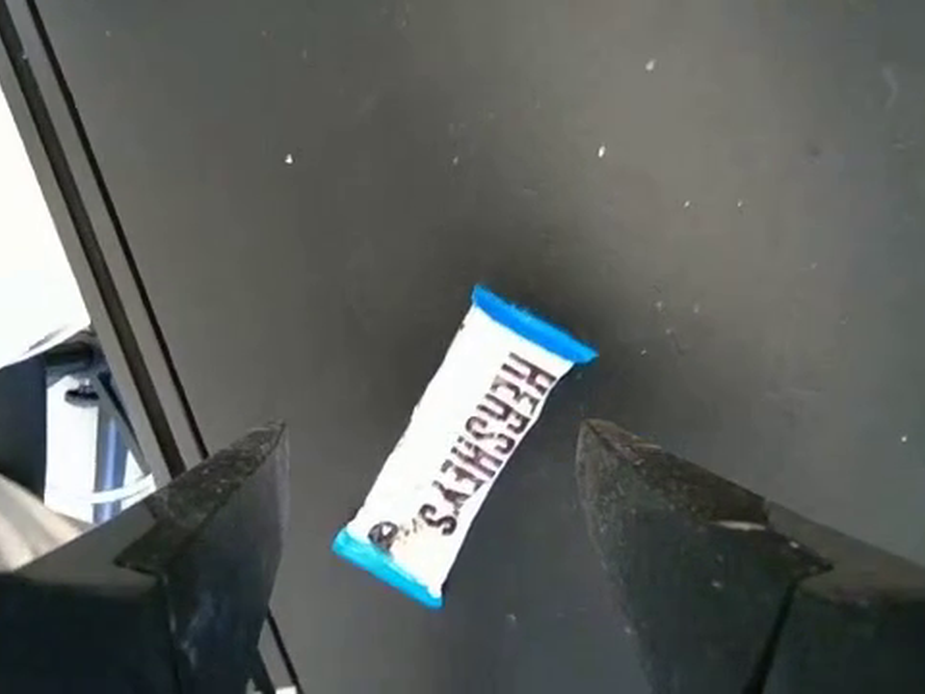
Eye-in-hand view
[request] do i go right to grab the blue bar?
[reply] Yes
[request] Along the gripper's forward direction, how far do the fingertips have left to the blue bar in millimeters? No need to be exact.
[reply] Roughly 41 mm
